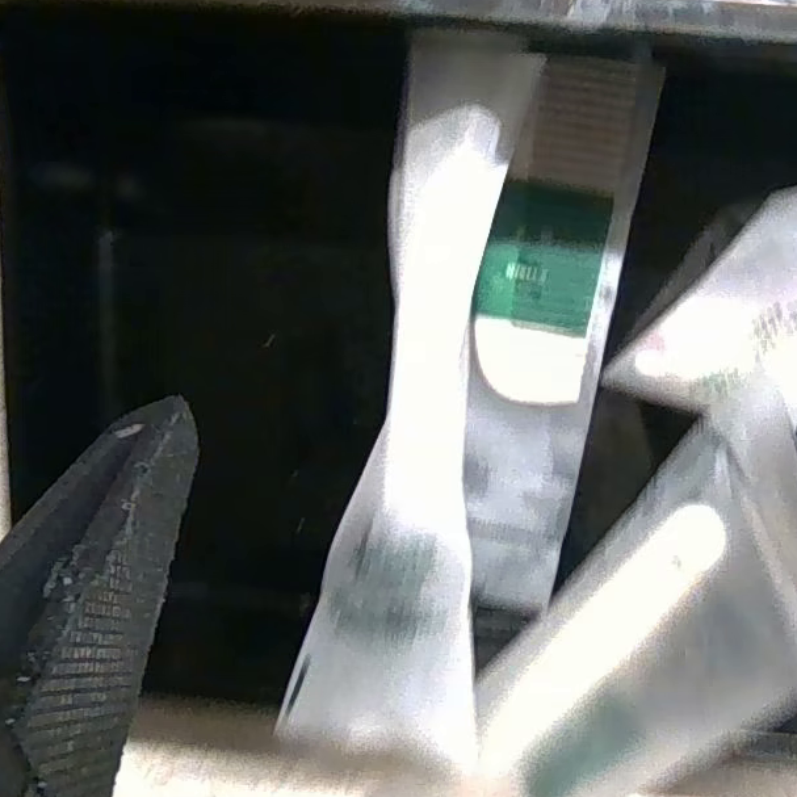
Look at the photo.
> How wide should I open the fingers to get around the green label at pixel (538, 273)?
2.3 cm
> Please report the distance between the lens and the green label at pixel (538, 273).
17.5 cm
